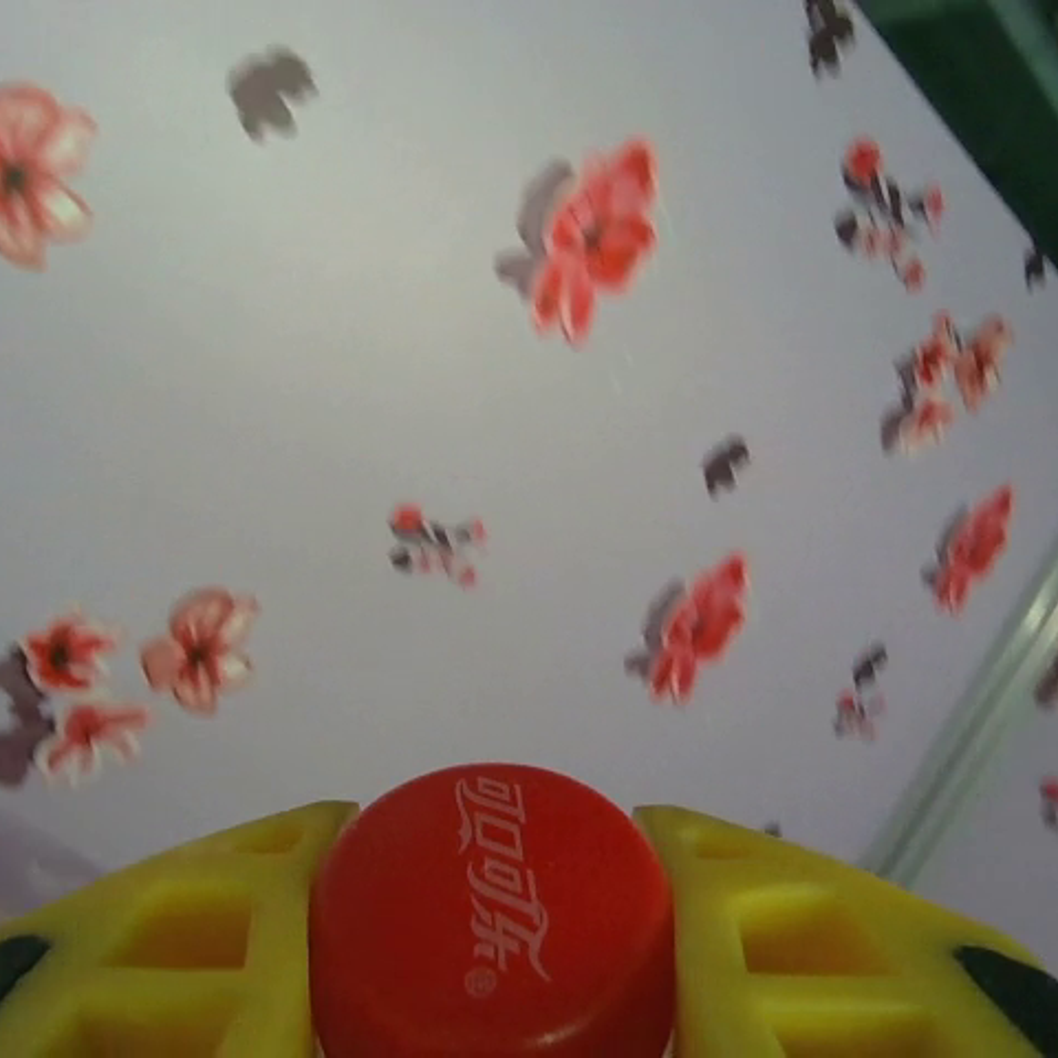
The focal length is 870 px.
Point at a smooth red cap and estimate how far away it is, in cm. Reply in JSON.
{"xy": [494, 909], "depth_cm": 6.5}
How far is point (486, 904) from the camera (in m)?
0.066
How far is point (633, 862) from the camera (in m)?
0.069
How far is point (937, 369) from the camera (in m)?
0.653
